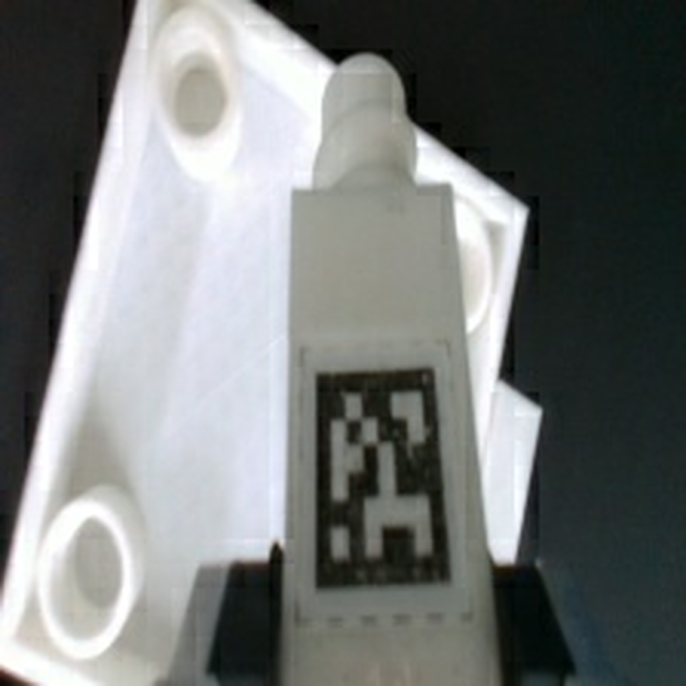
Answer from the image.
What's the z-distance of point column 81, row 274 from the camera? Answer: 7.2 inches
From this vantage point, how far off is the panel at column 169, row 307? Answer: 8.3 inches
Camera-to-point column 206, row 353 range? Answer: 8.3 inches
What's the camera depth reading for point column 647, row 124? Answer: 10.2 inches
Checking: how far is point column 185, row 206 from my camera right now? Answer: 8.4 inches
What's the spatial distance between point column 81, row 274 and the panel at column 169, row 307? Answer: 1.4 inches
